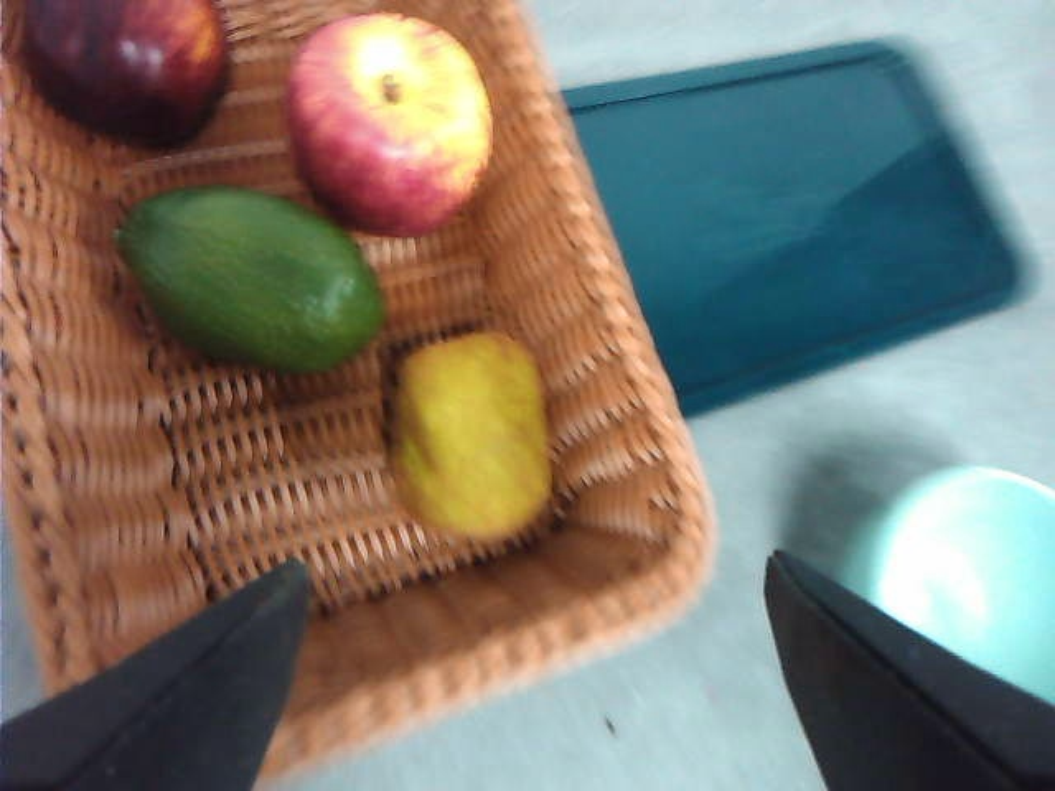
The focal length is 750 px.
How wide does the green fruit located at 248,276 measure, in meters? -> 0.055m.
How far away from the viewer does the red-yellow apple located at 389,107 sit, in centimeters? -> 24.6cm.
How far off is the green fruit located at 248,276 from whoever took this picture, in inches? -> 9.3in.
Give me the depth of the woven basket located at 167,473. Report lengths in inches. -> 9.9in.
